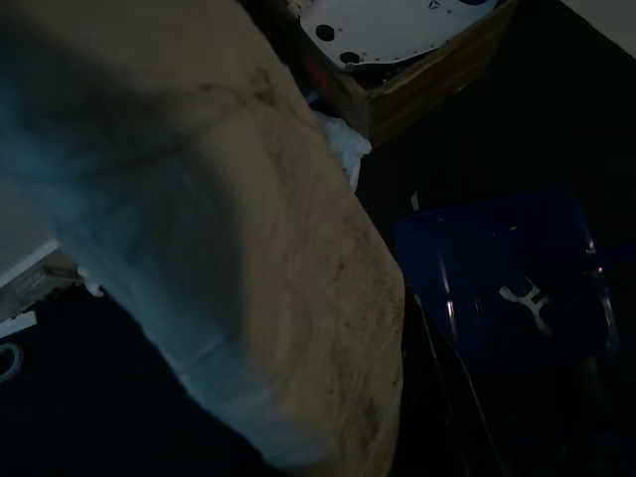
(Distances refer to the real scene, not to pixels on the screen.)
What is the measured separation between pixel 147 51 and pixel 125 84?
0.010 m

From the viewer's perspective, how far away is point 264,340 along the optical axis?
0.075 meters

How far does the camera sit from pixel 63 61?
71mm

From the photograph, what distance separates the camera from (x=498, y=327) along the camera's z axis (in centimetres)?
58.6

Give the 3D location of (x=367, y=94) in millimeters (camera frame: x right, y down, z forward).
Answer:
(63, -187, 522)

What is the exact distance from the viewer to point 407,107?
0.617 meters

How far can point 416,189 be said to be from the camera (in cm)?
65.0

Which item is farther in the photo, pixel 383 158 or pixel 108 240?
pixel 383 158

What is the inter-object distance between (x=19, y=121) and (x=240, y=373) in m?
0.059

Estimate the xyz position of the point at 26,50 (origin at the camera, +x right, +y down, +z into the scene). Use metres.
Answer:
(-0.053, -0.034, 0.073)

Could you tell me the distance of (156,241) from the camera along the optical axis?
78 millimetres

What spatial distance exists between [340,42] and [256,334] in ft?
1.842

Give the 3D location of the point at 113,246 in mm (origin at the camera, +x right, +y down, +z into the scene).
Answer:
(-38, 2, 73)

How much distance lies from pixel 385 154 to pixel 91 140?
24.59 inches

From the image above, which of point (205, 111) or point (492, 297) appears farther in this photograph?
point (492, 297)

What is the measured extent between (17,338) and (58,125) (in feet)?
2.562

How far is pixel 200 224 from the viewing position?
0.083 meters

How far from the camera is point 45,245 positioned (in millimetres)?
608

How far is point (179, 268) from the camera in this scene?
7.4 cm

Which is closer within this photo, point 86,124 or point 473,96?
point 86,124

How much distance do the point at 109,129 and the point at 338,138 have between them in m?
0.592
